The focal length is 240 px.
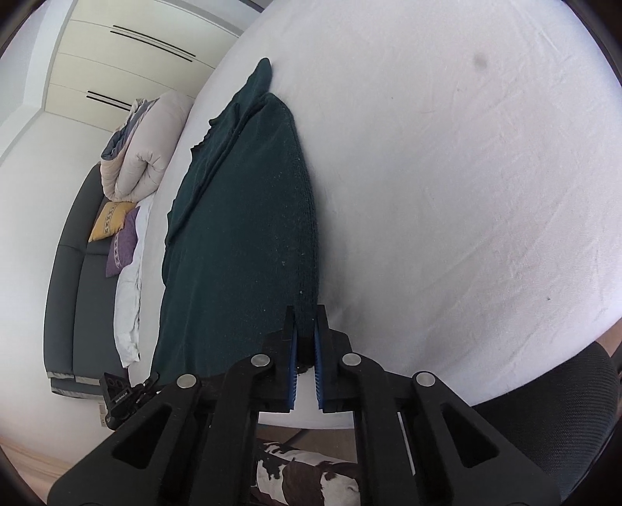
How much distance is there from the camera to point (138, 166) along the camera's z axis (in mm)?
1235

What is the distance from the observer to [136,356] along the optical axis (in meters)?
1.007

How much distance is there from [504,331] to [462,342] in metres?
0.023

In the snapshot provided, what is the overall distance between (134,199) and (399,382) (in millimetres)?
2124

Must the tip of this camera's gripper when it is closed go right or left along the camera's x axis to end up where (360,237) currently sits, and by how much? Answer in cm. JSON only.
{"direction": "right", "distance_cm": 3.7}

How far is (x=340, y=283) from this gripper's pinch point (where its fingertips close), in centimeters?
4.4

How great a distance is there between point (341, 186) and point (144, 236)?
5.279 feet

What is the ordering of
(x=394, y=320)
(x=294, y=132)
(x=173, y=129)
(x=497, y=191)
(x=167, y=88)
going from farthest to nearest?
(x=167, y=88)
(x=173, y=129)
(x=294, y=132)
(x=394, y=320)
(x=497, y=191)

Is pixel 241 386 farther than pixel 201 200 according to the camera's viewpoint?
No

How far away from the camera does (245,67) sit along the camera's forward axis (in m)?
0.537

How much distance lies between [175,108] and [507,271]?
75.08 inches

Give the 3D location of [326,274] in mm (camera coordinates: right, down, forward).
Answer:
(17, 15, 172)

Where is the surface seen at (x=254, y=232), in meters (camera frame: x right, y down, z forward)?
(-0.051, -0.023, 0.246)

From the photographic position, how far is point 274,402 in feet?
0.221

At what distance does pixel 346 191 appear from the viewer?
0.175 m

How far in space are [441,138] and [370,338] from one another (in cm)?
13.5

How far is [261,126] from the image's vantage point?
0.295 m

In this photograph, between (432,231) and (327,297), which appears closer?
(432,231)

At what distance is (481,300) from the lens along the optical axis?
3.68 inches

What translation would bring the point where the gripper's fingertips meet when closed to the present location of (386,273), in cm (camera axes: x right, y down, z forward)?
(4.9, -2.5, 1.0)

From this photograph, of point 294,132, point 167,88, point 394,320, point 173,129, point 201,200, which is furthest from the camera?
point 167,88

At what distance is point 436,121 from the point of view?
125 mm

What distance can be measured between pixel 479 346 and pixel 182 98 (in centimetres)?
213.9

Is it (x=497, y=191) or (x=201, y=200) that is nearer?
(x=497, y=191)

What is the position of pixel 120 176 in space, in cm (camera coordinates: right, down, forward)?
(-132.5, -56.1, 130.0)

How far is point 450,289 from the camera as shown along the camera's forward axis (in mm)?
107

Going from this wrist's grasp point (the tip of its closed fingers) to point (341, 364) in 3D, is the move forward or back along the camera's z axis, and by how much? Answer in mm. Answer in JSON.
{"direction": "back", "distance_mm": 51}
